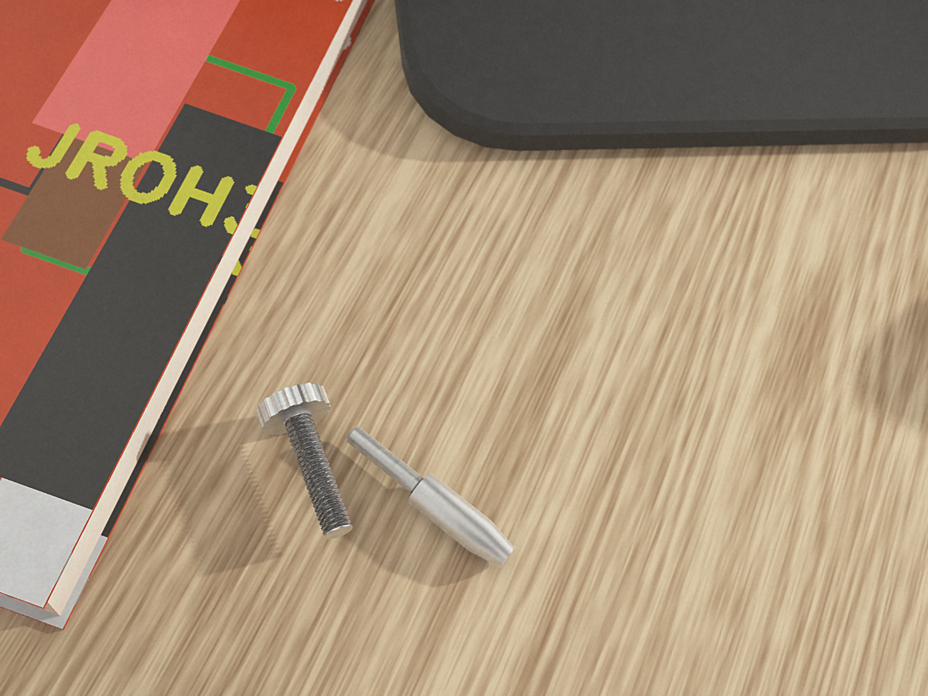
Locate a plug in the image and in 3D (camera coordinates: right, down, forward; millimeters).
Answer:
(438, 502), at (-5, 30, 220)

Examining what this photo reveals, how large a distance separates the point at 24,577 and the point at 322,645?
5.5 cm

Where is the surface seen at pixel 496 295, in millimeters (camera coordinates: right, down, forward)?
(7, -12, 251)

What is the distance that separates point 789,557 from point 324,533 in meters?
0.10

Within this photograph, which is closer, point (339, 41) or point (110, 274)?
point (110, 274)

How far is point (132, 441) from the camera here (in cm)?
21.5

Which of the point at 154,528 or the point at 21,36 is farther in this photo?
the point at 21,36

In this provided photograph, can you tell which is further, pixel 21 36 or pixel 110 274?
pixel 21 36

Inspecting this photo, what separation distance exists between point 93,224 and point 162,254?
0.01m

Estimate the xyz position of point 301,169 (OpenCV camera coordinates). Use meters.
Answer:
(-0.038, -0.041, 0.259)

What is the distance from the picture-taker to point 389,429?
0.766 ft

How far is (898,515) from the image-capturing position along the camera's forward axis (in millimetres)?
239

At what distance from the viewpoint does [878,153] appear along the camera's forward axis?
0.28 metres

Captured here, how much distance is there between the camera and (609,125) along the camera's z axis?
264 millimetres

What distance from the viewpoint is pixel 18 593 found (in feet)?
0.63

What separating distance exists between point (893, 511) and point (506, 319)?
0.09 metres

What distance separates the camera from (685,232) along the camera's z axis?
265 millimetres

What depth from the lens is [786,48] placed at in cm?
28.1
